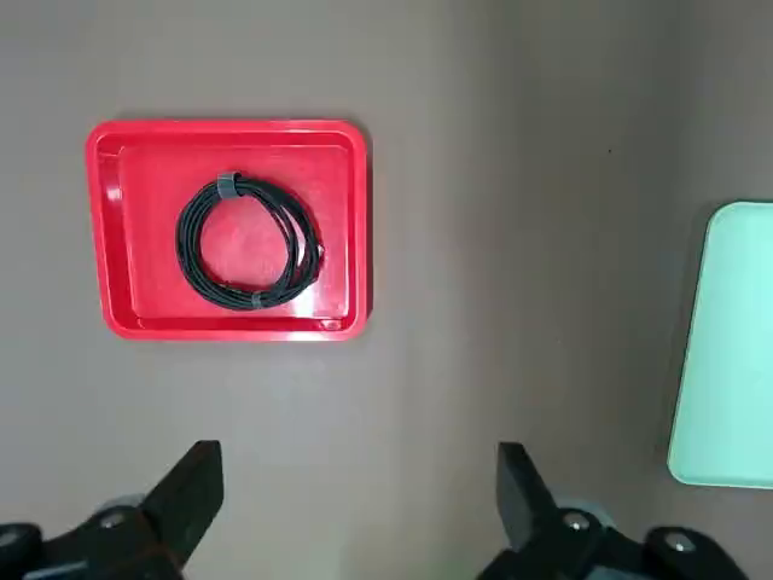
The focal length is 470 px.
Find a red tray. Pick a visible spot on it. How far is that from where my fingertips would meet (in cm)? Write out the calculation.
Where the fingertips would meet: at (363, 448), depth ≈ 15.6 cm
Red tray: at (149, 166), depth ≈ 58.1 cm
Ahead = object depth - fingertip depth = 58.1 - 15.6 = 42.5 cm
Right of the fingertips ≈ -29.1 cm
Down from the fingertips ≈ -21.4 cm
Straight-line distance = √(ahead² + right² + down²) = √(42.5² + (-29.1)² + (-21.4)²) = 55.8 cm
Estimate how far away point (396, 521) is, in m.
0.662
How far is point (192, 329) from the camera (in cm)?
59.5
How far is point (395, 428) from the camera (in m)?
0.638
